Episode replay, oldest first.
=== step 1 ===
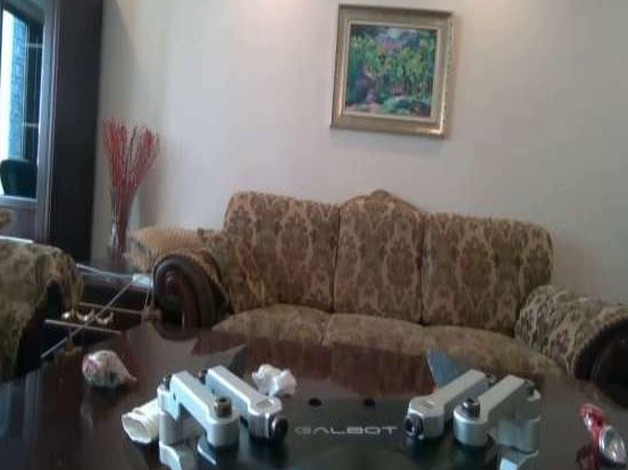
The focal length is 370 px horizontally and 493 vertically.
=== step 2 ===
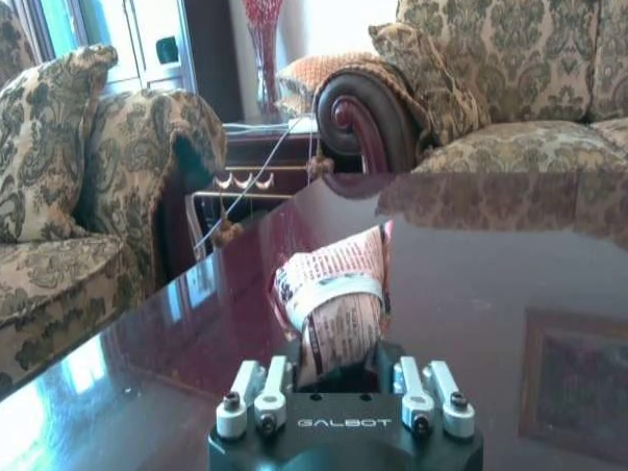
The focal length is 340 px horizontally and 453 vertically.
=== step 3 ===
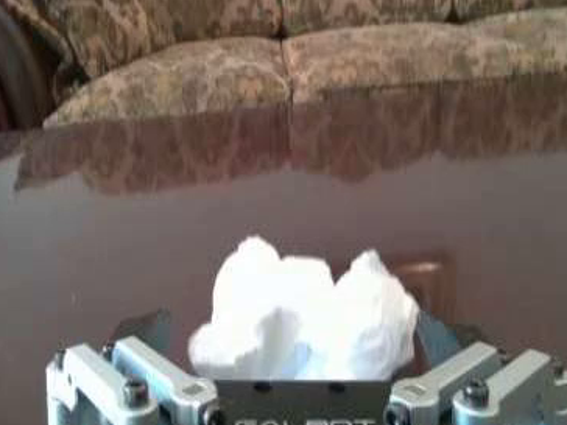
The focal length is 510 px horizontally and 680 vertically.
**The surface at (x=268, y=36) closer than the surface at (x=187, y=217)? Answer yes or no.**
No

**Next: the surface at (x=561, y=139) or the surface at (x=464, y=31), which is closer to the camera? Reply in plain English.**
It looks like the surface at (x=561, y=139) is nearer.

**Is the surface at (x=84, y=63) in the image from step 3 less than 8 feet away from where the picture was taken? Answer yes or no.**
Yes

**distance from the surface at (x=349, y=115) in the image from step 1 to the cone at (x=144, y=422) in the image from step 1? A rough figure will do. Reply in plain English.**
Somewhere around 7 feet.

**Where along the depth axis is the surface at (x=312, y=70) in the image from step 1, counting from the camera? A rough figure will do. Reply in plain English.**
Roughly 9 feet.

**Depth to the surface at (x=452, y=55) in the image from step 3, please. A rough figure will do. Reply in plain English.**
The depth is 3 feet.

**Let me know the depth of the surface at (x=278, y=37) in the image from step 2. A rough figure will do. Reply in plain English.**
Close to 7 feet.

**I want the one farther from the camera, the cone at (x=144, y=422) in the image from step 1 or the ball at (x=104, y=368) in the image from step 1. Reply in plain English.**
The more distant is the ball.

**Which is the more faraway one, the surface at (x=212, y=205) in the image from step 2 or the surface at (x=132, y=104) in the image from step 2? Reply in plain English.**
The surface at (x=212, y=205) in the image from step 2 is the farther one.

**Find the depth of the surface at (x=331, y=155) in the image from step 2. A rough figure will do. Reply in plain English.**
Depth: 4 feet.

